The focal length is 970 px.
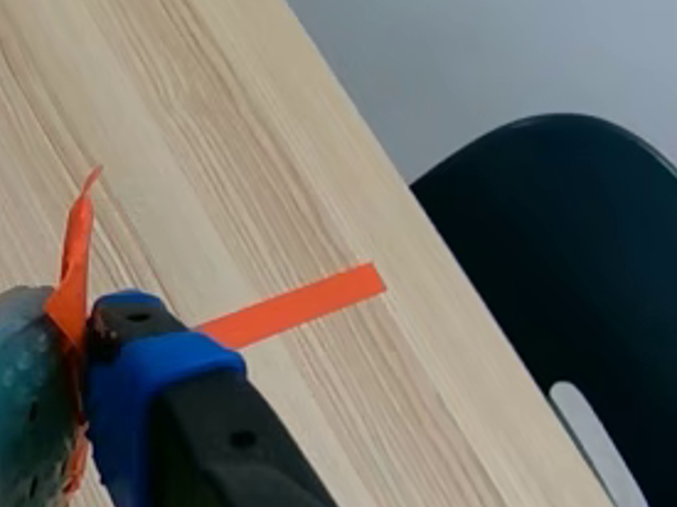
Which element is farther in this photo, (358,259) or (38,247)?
(358,259)

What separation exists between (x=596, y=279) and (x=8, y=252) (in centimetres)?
38.0

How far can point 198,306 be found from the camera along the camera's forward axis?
50.8 cm

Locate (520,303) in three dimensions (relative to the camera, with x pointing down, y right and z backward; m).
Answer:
(0.035, 0.119, -0.673)

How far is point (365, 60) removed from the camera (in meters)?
1.166

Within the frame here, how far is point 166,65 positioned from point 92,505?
0.917 ft

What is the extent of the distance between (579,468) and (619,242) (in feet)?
0.490

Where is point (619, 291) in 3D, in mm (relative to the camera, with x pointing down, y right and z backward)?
(25, 177, -653)

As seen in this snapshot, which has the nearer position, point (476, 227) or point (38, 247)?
point (38, 247)

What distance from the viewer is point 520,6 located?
1106 millimetres

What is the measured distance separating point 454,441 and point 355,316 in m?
0.089

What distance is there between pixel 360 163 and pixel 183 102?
122mm

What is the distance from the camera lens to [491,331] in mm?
612

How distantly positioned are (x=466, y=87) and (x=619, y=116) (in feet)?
0.628

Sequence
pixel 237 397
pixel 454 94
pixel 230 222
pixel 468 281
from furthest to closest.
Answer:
pixel 454 94 → pixel 468 281 → pixel 230 222 → pixel 237 397

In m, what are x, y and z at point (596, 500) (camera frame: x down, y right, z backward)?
(0.146, 0.150, -0.590)

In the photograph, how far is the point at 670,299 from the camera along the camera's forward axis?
2.124 ft

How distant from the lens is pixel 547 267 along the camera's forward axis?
2.172 feet

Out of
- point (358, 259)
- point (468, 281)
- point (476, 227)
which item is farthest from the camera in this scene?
point (476, 227)

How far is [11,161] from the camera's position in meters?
0.491

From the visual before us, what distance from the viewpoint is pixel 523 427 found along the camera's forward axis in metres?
0.588

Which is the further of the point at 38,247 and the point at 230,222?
the point at 230,222

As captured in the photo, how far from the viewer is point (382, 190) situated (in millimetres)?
626
